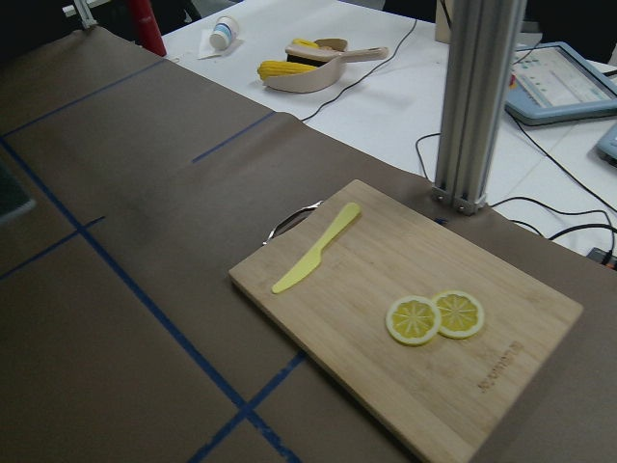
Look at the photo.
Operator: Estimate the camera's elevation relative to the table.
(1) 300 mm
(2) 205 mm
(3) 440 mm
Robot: (3) 440 mm
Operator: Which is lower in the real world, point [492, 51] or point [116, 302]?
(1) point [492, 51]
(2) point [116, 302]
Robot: (2) point [116, 302]
